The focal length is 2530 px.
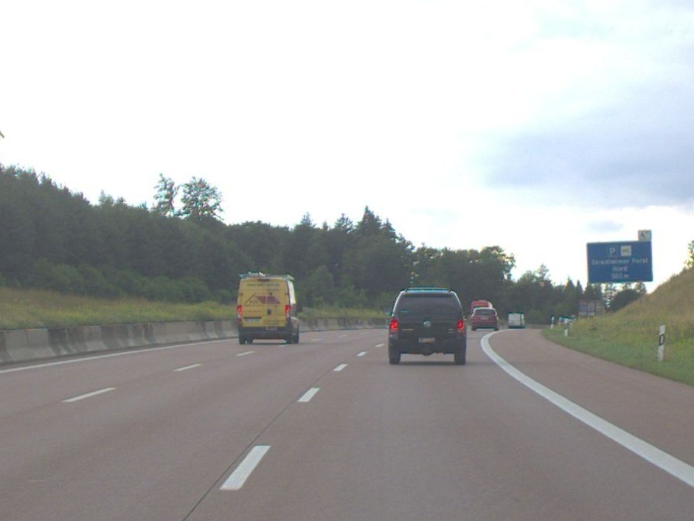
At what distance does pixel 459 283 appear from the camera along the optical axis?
6046 cm

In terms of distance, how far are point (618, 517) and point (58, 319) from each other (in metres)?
51.1

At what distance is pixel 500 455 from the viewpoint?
2436 centimetres

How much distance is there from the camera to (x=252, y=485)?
20.3 m

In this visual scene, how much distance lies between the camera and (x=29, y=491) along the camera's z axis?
19.3m

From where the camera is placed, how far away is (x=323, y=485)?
20274mm

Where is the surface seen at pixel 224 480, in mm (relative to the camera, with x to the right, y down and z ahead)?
(-998, 1784, 20617)

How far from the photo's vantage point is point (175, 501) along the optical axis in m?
18.6

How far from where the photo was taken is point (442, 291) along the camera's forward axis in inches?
2409

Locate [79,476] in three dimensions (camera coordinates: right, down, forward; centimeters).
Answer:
(-228, 182, 2144)

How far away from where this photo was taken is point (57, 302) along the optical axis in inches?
2777

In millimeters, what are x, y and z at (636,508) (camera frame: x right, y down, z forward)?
(2102, 1788, 18297)

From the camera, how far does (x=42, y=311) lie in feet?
229
